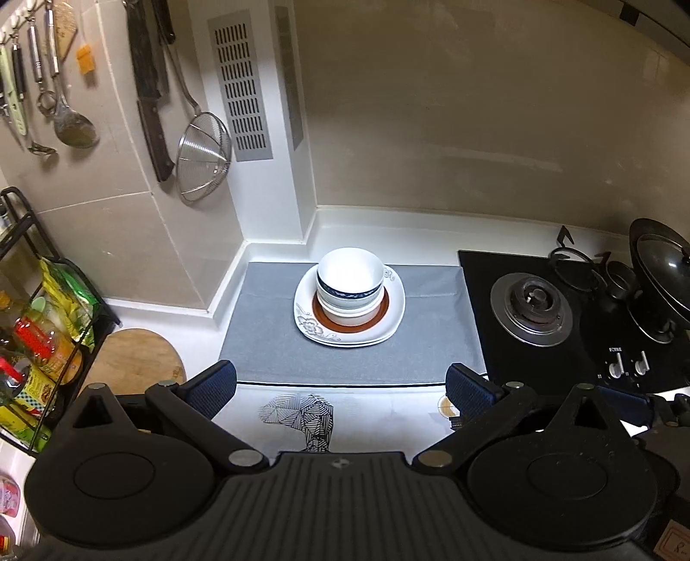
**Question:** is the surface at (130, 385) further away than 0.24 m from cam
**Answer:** Yes.

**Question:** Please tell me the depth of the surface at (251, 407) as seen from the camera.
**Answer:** Estimated at 0.500 m.

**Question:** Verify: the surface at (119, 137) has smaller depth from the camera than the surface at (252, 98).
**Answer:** Yes.

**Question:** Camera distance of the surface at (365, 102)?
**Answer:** Around 0.606 m.

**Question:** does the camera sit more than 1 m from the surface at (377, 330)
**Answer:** No.

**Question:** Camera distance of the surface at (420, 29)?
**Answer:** Its depth is about 0.470 m.

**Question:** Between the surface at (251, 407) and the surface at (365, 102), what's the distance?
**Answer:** Around 0.631 m, point to point.

